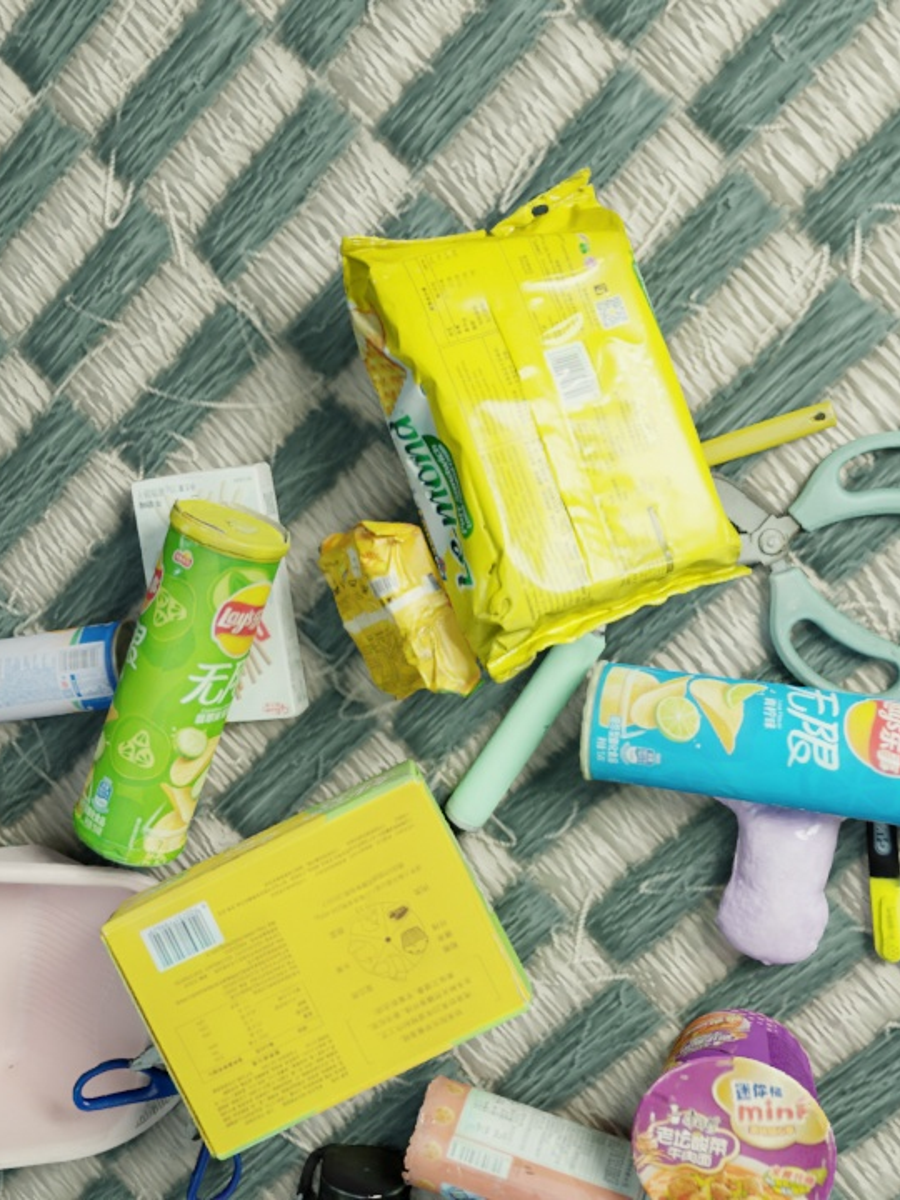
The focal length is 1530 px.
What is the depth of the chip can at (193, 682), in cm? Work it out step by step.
Opposite edges: (236, 506), (121, 866)
Physical size parallel to the image plane ≈ 22.3 cm
Size in the image = sqrt((236 - 121)^2 + (866 - 506)^2) = 378 px
Depth = focal length * physical size / size in the image = 1530 * 22.3 / 378 = 90.3 cm
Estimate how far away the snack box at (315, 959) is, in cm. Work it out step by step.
Opposite edges: (152, 1038), (474, 877)
Physical size parallel to the image plane ≈ 21.4 cm
Size in the image = sqrt((474 - 152)^2 + (1038 - 877)^2) = 360 px
Depth = focal length * physical size / size in the image = 1530 * 21.4 / 360 = 90.9 cm
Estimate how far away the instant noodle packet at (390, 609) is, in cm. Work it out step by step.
Opposite edges: (363, 520), (435, 692)
Physical size parallel to the image plane ≈ 10.5 cm
Size in the image = sqrt((435 - 363)^2 + (692 - 520)^2) = 186 px
Depth = focal length * physical size / size in the image = 1530 * 10.5 / 186 = 86.4 cm
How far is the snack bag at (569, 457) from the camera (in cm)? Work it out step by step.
Opposite edges: (353, 236), (512, 677)
Physical size parallel to the image plane ≈ 24.7 cm
Size in the image = sqrt((512 - 353)^2 + (677 - 236)^2) = 469 px
Depth = focal length * physical size / size in the image = 1530 * 24.7 / 469 = 80.6 cm
